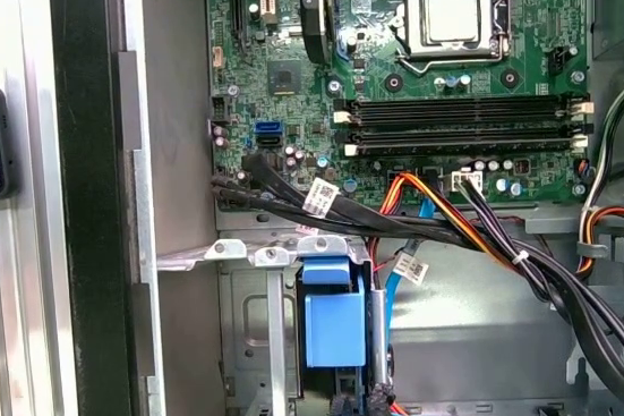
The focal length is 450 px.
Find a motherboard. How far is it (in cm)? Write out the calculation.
Position in the image: (360, 73)
Endpoints: (212, 84), (587, 84)
Size in pixels = 587 − 212 = 375 px
Actual size ≈ 24.3 cm
Distance = focal length × actual size / size in pixels = 450 × 24.3 / 375 = 29.2 cm
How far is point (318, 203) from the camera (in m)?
0.227
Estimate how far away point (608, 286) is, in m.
0.247
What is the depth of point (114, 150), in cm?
14.0
